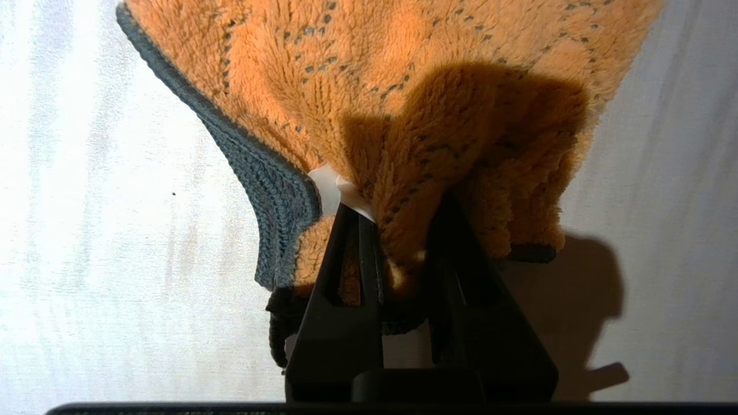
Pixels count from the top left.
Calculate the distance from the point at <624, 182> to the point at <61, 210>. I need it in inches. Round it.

8

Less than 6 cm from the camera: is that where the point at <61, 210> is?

No

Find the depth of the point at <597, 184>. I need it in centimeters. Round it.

13

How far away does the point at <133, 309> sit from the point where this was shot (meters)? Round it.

0.15

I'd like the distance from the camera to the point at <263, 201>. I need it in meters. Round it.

0.13

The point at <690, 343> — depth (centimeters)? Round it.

15

